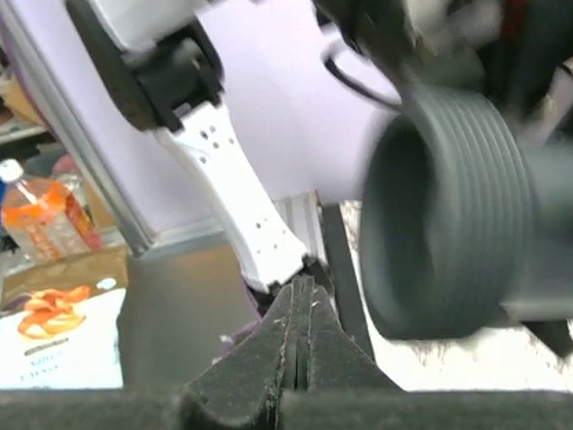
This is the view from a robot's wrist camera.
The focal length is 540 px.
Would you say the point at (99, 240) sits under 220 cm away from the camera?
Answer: yes
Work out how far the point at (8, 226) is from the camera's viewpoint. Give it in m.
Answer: 0.819 m
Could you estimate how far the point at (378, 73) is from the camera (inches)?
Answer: 29.9 in
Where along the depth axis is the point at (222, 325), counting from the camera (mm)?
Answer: 743 mm
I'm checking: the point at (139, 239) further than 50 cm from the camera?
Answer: yes
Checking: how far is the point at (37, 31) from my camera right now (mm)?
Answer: 695 mm
